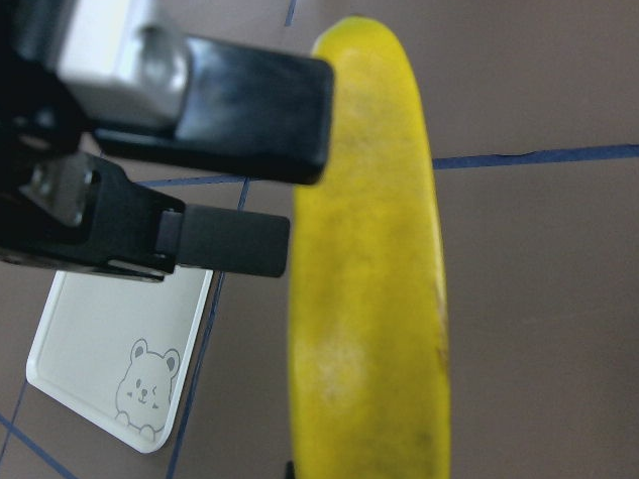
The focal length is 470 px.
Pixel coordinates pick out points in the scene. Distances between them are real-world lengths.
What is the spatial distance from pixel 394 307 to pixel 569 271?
0.251m

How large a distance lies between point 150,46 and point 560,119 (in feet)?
1.147

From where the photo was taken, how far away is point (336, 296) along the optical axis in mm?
110

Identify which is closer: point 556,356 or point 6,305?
point 556,356

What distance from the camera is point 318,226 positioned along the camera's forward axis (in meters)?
0.115

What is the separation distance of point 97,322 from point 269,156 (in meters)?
0.663

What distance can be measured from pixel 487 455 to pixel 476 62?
0.311m

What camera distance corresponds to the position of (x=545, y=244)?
1.063 feet

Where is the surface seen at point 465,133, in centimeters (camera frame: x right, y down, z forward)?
(12.2, -8.8, 38.8)

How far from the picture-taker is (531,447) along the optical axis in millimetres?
294

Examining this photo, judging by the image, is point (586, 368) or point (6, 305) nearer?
point (586, 368)

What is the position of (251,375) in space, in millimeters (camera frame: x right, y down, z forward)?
(-66, 132, 453)

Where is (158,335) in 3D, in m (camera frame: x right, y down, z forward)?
(-0.192, 0.115, 0.558)

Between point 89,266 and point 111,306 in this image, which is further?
point 111,306

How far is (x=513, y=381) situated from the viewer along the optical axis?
312 mm

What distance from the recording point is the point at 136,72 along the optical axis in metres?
0.062

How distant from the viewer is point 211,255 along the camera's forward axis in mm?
168

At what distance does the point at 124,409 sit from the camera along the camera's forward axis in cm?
55.4

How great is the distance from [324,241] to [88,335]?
2.116 feet

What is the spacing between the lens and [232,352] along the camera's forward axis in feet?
1.567

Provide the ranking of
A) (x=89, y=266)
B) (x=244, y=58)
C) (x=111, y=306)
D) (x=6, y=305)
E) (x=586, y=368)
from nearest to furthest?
1. (x=244, y=58)
2. (x=89, y=266)
3. (x=586, y=368)
4. (x=111, y=306)
5. (x=6, y=305)

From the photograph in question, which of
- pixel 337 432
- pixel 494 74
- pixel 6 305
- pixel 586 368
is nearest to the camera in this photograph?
pixel 337 432

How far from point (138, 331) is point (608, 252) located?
1.678 feet
